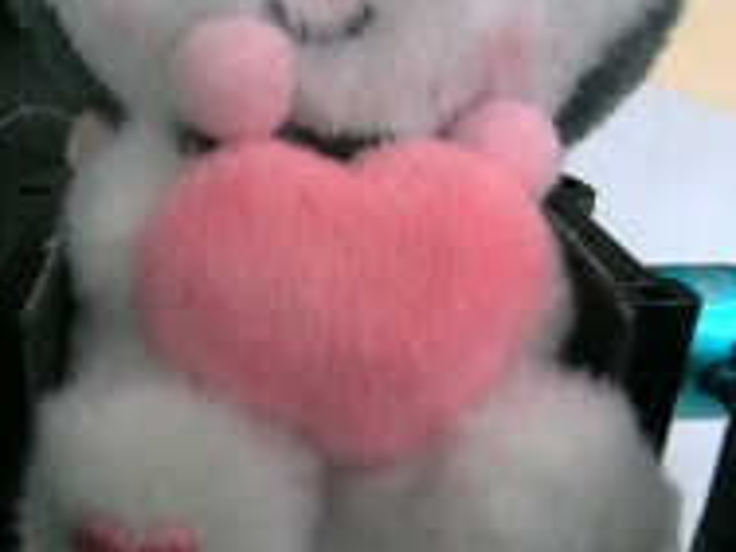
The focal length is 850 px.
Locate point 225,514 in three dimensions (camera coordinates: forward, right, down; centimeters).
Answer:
(7.0, -1.2, 2.0)

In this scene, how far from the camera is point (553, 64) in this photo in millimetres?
88

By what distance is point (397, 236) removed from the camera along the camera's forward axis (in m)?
0.073

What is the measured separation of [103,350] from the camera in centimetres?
7.7

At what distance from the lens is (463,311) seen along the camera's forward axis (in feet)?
0.240

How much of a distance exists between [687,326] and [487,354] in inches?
0.98

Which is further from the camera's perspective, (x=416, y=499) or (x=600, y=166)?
(x=600, y=166)

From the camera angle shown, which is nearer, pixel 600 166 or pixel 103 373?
pixel 103 373

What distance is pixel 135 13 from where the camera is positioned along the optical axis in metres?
0.082

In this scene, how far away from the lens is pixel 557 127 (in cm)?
9.3

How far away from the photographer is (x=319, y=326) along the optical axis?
71 mm

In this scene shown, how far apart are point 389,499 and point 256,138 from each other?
3.4 centimetres

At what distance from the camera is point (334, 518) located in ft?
0.247

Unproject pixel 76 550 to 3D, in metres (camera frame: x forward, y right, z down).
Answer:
(0.071, -0.025, 0.024)

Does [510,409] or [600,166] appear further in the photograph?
[600,166]

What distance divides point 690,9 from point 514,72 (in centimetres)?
20.5

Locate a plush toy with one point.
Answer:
(334, 221)
